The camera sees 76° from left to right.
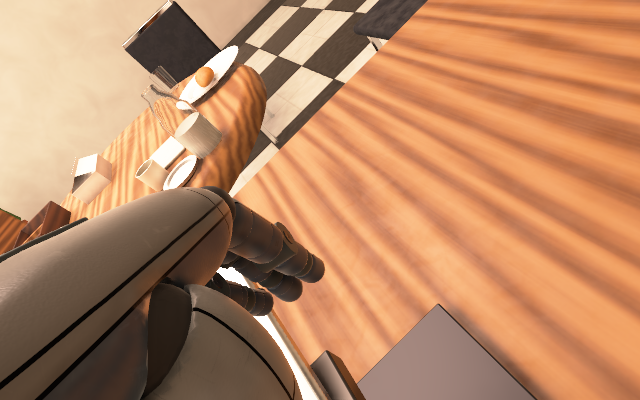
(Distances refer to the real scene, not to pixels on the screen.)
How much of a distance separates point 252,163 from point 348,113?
2.022m

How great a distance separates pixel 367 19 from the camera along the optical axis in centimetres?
181.5

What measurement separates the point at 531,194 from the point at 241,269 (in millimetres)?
400

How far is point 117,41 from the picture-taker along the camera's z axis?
4.738 m

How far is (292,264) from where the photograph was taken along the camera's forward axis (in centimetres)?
17.4

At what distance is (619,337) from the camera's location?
34.3cm

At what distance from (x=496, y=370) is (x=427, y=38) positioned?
2.124 feet

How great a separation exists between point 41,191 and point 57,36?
74.01 inches

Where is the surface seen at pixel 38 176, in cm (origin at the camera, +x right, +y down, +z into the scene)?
(-344.0, -28.7, 499.4)

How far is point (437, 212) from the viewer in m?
0.536

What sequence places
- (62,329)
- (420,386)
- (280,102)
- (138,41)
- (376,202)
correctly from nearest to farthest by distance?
(62,329), (420,386), (376,202), (138,41), (280,102)

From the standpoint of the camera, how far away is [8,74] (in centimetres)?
445.8

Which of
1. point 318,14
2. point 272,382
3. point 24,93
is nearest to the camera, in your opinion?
point 272,382

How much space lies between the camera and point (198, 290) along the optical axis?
0.277 feet

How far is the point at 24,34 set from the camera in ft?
14.338

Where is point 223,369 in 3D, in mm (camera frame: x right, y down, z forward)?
(-18, 32, 77)

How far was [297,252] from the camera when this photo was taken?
17.0 centimetres

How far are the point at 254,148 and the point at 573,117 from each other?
99.70 inches

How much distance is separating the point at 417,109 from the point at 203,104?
980mm

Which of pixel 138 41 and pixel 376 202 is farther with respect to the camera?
pixel 138 41

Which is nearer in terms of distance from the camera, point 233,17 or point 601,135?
point 601,135

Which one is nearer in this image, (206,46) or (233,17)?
(206,46)

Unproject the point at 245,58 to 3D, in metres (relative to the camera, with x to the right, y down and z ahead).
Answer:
(-0.790, -1.501, 4.335)
